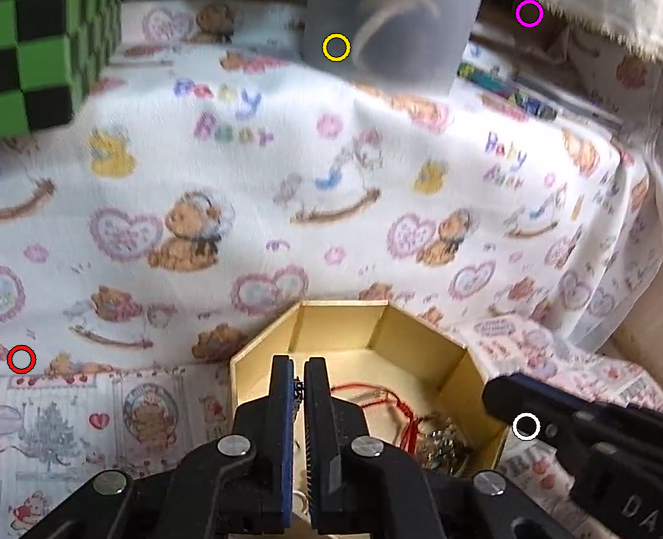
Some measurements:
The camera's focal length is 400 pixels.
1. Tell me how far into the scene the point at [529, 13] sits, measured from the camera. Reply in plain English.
Somewhere near 29.6 centimeters.
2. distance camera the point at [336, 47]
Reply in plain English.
I'd say 15.1 centimeters.
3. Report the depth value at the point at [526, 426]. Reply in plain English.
The camera is 13.4 centimeters from the point at [526, 426].
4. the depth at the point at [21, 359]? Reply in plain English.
Its depth is about 15.6 centimeters.
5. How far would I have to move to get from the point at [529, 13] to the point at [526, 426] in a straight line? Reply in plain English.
Somewhere around 37.0 centimeters.
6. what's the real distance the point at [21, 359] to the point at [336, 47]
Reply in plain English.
Straight line: 21.6 centimeters.
